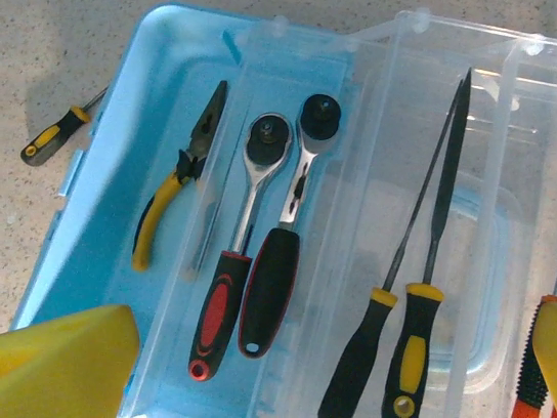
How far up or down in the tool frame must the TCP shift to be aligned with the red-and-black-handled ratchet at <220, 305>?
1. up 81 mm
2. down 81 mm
2. down 81 mm
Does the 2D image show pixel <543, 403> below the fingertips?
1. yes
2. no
1. yes
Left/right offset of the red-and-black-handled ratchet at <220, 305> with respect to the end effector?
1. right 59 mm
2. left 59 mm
2. left 59 mm
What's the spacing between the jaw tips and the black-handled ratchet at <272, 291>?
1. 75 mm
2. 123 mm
2. 123 mm
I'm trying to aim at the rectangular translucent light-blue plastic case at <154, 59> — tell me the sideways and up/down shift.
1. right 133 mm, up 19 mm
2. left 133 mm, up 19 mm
2. left 133 mm, up 19 mm
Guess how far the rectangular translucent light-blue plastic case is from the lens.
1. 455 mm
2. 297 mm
2. 297 mm
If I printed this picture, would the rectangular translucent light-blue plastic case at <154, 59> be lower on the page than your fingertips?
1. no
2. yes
1. no
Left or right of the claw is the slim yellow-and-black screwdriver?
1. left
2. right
1. left
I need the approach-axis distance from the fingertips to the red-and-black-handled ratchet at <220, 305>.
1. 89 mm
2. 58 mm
1. 89 mm
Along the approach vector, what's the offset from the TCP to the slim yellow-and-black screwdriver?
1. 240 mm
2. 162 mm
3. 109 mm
1. 240 mm
